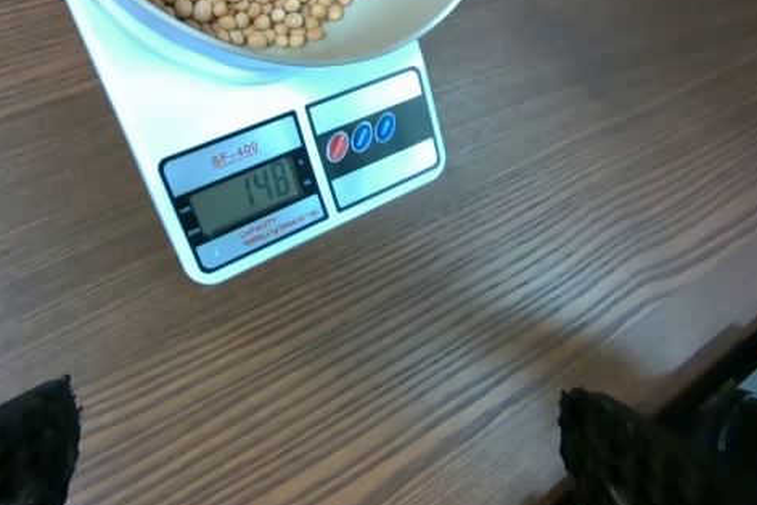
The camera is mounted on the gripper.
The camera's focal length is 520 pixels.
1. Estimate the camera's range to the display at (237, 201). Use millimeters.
240 millimeters
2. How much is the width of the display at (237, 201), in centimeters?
2.0 centimeters
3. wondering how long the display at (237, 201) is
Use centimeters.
5.0 centimeters
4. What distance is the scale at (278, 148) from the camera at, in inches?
9.6 inches
